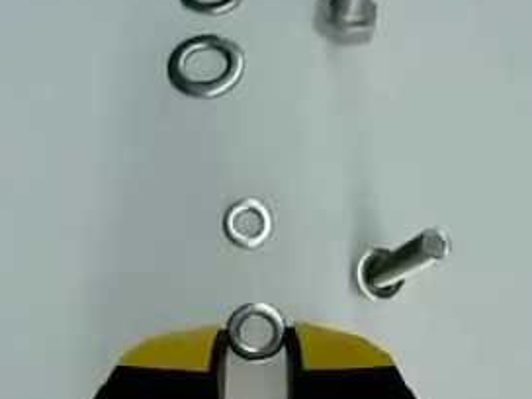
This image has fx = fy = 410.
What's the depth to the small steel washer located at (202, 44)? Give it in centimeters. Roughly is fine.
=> 20 cm
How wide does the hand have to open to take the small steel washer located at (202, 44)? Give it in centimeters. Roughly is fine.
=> 4 cm
